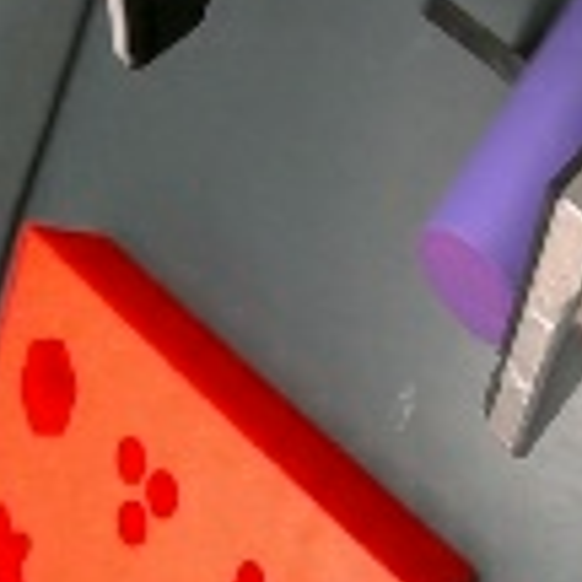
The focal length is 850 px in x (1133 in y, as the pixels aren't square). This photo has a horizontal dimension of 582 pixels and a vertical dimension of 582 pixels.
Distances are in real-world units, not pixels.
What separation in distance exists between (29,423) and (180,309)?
0.267 ft

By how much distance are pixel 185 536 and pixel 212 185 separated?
0.127 m

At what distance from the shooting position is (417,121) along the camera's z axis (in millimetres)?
341

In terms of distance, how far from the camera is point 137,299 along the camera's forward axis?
38.4 cm

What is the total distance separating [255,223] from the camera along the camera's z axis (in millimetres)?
384

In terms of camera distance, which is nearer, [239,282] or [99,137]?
[239,282]

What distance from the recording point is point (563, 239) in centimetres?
11.3

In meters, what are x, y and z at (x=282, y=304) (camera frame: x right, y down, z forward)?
(-0.004, 0.005, 0.374)

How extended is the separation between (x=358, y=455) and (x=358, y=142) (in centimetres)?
9.8

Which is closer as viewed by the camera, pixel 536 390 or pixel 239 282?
pixel 536 390

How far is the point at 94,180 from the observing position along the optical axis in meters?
0.441

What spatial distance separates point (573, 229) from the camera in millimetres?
110

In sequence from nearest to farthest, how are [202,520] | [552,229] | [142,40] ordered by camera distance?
[552,229] < [142,40] < [202,520]

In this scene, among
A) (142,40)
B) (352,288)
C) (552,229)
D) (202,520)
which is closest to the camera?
(552,229)

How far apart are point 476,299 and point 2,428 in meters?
0.269

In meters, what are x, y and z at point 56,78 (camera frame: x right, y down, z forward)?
(-0.124, -0.084, 0.447)

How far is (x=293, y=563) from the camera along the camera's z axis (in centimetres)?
30.8

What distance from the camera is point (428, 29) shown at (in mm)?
340

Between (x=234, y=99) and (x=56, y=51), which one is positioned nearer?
(x=234, y=99)

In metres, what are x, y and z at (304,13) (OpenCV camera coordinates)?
(0.006, -0.090, 0.373)

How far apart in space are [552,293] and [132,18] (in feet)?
0.321

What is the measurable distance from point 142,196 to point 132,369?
0.090 m

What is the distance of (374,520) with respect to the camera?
1.033ft
